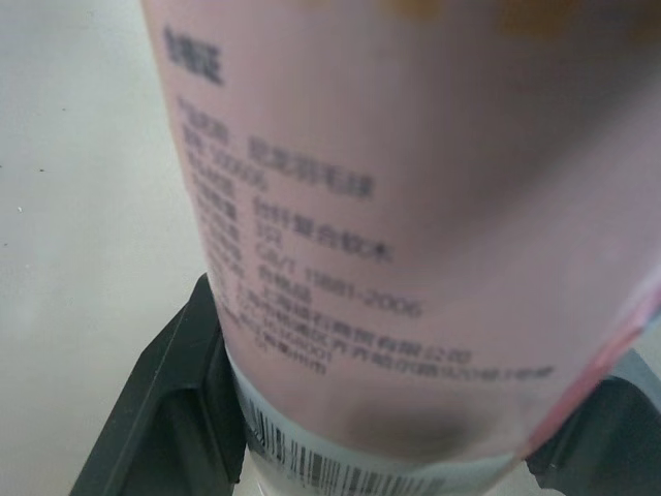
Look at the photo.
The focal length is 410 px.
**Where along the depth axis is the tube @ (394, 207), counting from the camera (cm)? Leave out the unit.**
4.3

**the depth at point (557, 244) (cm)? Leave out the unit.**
4.4

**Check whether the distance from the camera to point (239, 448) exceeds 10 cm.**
No

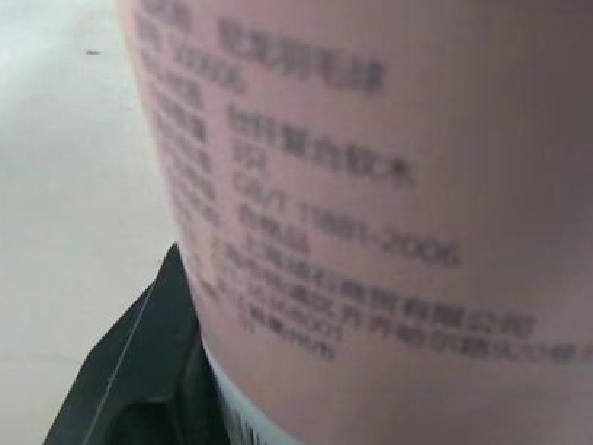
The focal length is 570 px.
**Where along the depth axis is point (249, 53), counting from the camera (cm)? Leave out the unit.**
4.5

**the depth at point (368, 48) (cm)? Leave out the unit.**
4.0

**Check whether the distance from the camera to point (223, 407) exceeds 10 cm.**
No

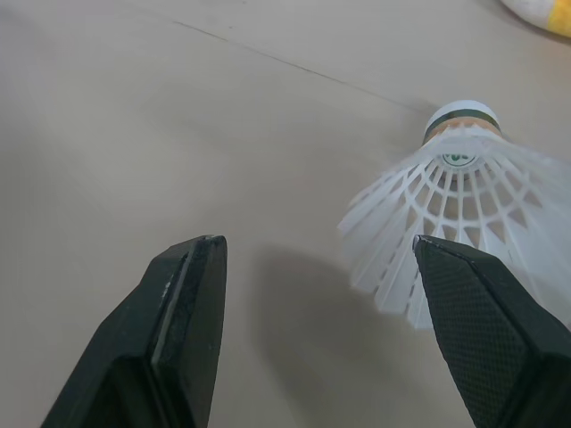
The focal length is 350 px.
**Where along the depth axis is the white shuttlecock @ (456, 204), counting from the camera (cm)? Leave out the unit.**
13.7

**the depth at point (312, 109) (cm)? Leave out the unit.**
16.5

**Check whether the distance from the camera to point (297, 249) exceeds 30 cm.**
No

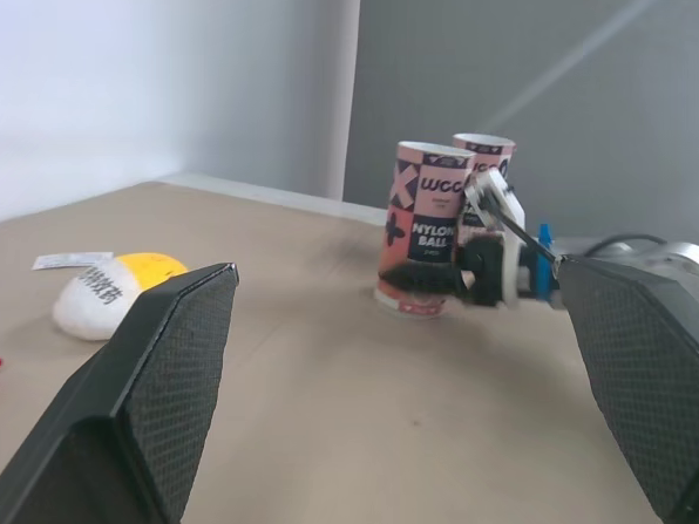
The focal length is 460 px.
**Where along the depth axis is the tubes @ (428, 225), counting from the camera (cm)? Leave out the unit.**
39.1

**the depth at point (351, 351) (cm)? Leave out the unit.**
38.9

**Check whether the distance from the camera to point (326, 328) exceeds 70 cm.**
No

